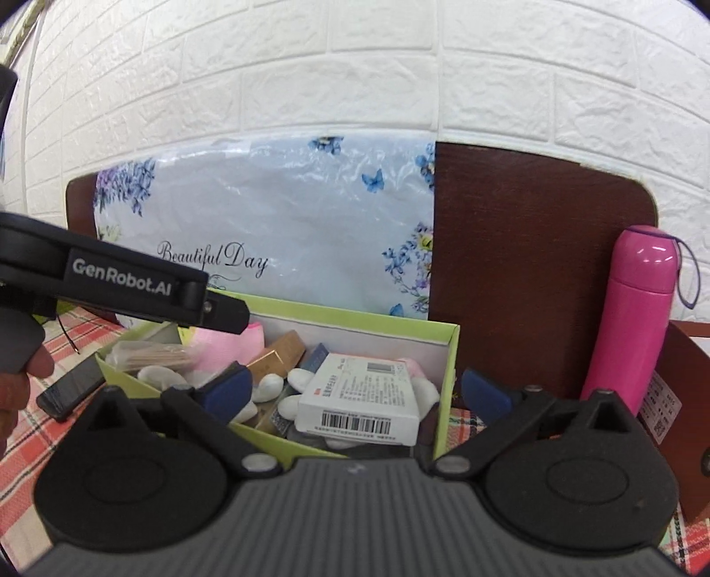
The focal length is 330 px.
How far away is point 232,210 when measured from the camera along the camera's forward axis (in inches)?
12.29

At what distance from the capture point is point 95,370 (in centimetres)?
31.3

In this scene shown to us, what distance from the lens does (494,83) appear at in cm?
22.6

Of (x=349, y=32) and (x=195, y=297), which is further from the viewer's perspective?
(x=349, y=32)

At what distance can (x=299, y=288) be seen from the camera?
0.317m

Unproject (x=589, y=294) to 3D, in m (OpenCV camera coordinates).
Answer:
(0.204, 0.006, 0.238)

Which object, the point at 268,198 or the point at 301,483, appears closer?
the point at 301,483

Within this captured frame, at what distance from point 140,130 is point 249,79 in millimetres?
196

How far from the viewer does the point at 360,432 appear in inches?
6.50

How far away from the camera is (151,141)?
0.346 meters

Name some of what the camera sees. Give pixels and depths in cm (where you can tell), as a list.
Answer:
- brown board [533,249]: 24.3 cm
- white medicine box [360,393]: 18.9 cm
- tan carton [280,355]: 26.8 cm
- black phone [71,391]
- light-green box [449,355]: 24.3 cm
- pink flask [635,311]: 18.2 cm

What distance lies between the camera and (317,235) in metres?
0.294

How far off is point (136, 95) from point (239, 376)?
1.502 ft

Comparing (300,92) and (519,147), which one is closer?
(519,147)

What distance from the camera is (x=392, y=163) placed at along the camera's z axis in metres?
0.255

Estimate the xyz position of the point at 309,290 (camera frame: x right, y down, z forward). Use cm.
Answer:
(-4.5, 0.3, 31.5)

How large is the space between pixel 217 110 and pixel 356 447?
13.89 inches

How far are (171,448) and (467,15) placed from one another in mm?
344
